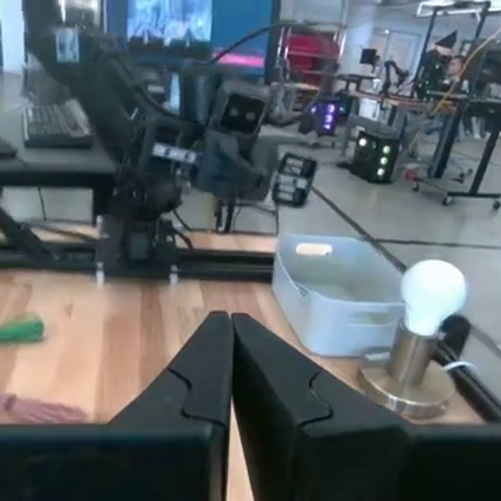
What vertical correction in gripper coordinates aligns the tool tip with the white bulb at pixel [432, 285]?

Down 13.0 cm.

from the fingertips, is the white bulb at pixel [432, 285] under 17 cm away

No.

